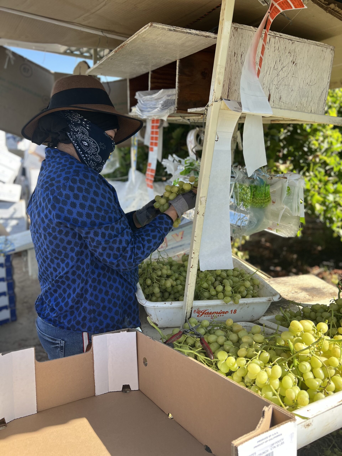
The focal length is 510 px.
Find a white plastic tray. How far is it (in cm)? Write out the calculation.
Location: (211, 307)
Edge pixels: (147, 313), (280, 297)
Span in pixels = √((280 - 147)² + (313 - 297)²) = 134 px
True span ≈ 45.8 cm
Depth = focal length × true span / span in pixels = 510 × 45.8 / 134 = 174.3 cm
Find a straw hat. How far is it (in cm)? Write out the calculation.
Location: (85, 101)
Edge pixels: (50, 100), (142, 121)
Span in pixels = √((142 - 50)² + (121 - 100)²) = 94 px
True span ≈ 30.1 cm
Depth = focal length × true span / span in pixels = 510 × 30.1 / 94 = 163.3 cm
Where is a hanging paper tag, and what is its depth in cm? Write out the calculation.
Location: (218, 199)
Edge pixels: (213, 268), (226, 111)
Span in pixels = √((226 - 213)² + (268 - 111)²) = 158 px
True span ≈ 48.5 cm
Depth = focal length × true span / span in pixels = 510 × 48.5 / 158 = 156.6 cm
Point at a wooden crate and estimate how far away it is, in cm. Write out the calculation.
Location: (281, 73)
Edge pixels: (130, 80), (330, 69)
Span in pixels = √((330 - 130)² + (80 - 69)²) = 200 px
True span ≈ 65.6 cm
Depth = focal length × true span / span in pixels = 510 × 65.6 / 200 = 167.3 cm
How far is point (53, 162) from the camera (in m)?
1.569
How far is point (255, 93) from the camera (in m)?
1.470
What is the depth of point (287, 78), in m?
1.633
